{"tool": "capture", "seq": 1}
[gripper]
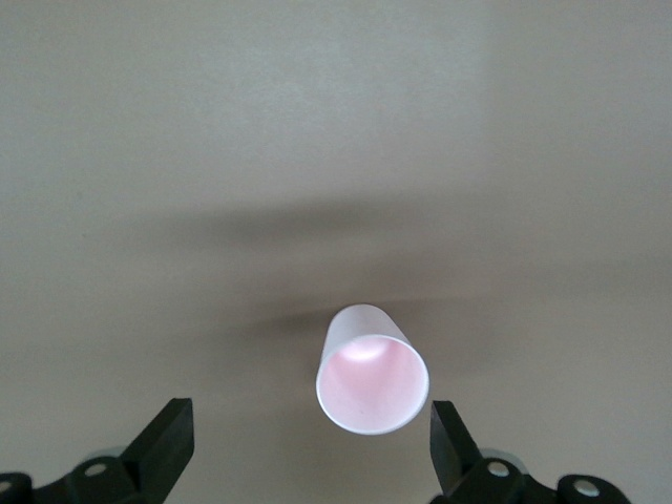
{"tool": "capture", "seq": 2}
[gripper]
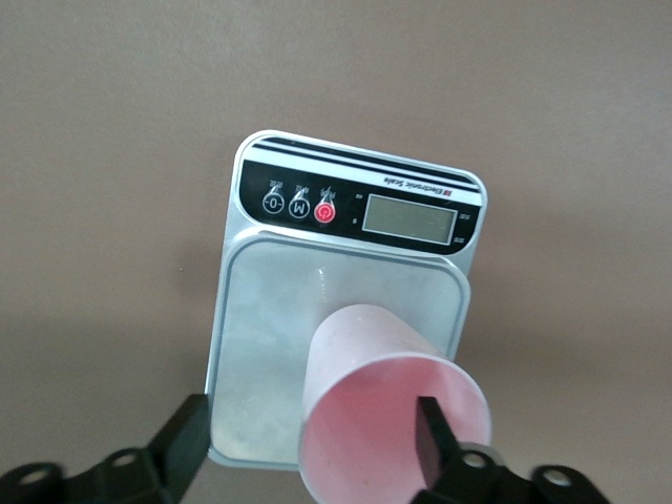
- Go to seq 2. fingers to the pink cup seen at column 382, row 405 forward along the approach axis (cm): 5.9
